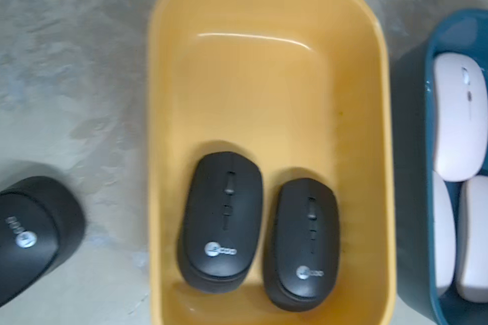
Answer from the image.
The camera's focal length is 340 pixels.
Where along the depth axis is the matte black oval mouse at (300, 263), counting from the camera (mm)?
249 millimeters.
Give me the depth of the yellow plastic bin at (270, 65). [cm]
27.8 centimeters.
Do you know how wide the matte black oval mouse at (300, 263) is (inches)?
2.2 inches.
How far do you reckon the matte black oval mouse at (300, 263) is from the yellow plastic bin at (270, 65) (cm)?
15.1 centimeters.
